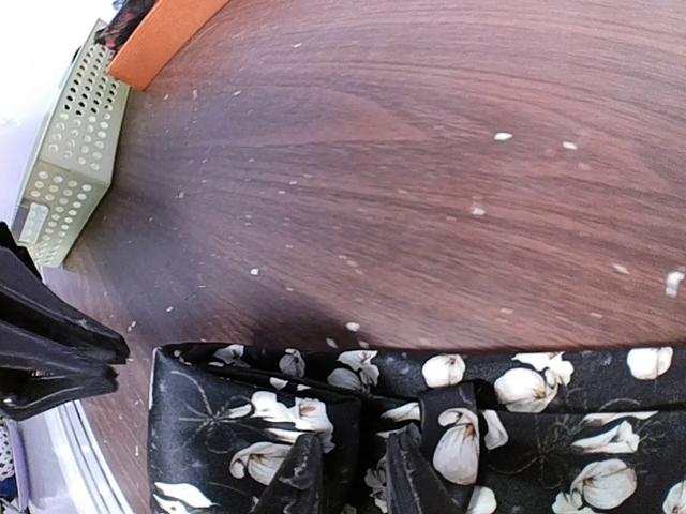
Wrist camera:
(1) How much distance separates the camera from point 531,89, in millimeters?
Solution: ~100 millimeters
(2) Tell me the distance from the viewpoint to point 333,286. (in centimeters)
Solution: ~12.6 centimeters
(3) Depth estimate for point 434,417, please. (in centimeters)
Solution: ~8.8 centimeters
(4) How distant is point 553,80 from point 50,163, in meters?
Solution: ~0.352 meters
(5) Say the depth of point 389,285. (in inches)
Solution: ~4.5 inches
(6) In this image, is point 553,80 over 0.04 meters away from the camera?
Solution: Yes
